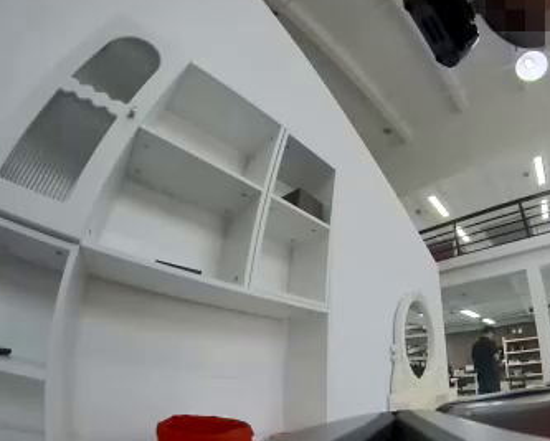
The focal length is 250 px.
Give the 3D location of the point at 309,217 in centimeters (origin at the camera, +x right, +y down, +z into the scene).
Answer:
(11.6, -1.3, 87.9)

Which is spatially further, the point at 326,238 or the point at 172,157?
the point at 326,238

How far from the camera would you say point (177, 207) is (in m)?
0.877

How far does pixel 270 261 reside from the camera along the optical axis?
1001 mm

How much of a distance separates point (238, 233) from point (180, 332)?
33.9 centimetres

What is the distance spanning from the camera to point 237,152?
106.5cm

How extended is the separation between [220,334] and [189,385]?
0.184 meters

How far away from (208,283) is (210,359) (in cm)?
29.0

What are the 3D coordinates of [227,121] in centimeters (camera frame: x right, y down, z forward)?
(-18.0, -35.1, 96.0)

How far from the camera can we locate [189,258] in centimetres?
83.4

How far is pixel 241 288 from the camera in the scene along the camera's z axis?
65.9 centimetres

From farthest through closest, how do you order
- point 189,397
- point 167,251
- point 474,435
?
point 167,251 → point 189,397 → point 474,435

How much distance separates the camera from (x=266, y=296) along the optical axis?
685mm

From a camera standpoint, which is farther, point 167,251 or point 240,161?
point 240,161

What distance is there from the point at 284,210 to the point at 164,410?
701 mm

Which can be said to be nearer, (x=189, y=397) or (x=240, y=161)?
(x=189, y=397)

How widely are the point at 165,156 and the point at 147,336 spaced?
1.565 feet

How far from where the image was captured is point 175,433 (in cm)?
33.9

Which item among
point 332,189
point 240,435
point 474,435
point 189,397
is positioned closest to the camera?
point 474,435

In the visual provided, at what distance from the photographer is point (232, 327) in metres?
0.812

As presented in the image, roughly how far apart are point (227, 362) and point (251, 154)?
0.760 m

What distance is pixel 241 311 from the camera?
851 millimetres

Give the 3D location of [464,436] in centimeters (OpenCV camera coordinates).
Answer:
(5.5, 6.7, 4.2)
